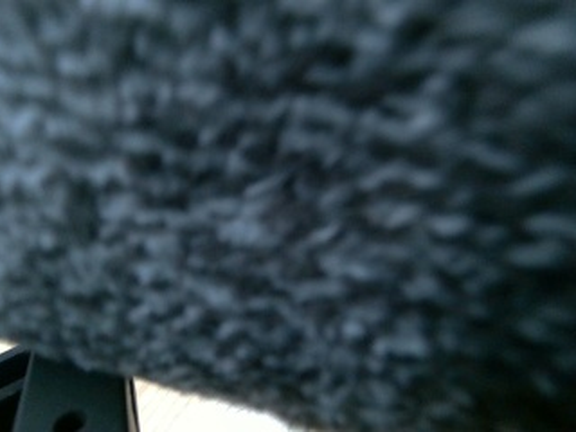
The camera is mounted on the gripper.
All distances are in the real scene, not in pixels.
- Judging from the image, how far is point (524, 103) from point (458, 63)? Tell me briefly.
- Best guess: 0.8 centimetres.
- I'd like to know which is nearer the camera: point (74, 351) or point (524, 103). Tell me briefly.
- Point (524, 103), I think.
- Estimate how far from the lens point (431, 112) is. Tell me briefly.
- Approximately 4.5 centimetres.
- Give the depth of point (458, 63) relative to the camera. Tell me briefly.
- Close to 4.2 centimetres.
- Measure how far point (402, 132) and point (380, 112) are from each other. Tell me briefly.
- Roughly 0.3 centimetres.
